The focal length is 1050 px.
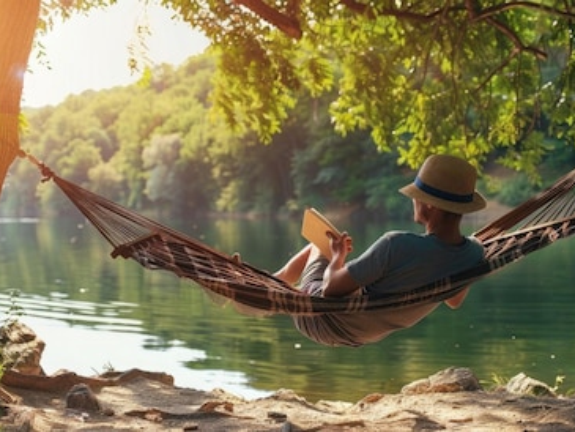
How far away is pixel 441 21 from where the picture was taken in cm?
644

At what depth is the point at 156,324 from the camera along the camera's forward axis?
37.0ft

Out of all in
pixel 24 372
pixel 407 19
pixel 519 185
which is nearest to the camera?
pixel 24 372

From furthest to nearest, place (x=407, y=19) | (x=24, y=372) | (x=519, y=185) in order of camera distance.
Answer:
1. (x=519, y=185)
2. (x=407, y=19)
3. (x=24, y=372)

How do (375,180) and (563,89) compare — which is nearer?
(563,89)

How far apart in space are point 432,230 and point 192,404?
1.94m

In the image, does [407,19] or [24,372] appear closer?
[24,372]

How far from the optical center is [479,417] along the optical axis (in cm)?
463

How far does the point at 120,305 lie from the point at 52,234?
77.5 feet

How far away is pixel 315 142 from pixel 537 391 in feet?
110

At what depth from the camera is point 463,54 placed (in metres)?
7.18

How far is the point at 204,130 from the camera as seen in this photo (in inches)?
1766

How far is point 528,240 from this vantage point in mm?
4070

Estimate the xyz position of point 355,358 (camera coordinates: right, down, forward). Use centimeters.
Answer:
(57, 121, 892)

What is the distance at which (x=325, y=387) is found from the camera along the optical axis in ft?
24.7

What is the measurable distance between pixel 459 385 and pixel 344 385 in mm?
2187

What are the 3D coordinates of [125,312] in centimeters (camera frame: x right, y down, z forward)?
(-191, 114, 1222)

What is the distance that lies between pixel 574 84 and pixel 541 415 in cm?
284

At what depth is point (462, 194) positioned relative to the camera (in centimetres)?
364

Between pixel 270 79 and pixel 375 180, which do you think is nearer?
pixel 270 79

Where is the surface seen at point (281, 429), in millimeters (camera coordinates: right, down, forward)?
(-26, 861, 4222)

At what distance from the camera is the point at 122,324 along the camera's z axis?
1122 centimetres

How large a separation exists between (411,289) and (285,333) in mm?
6909
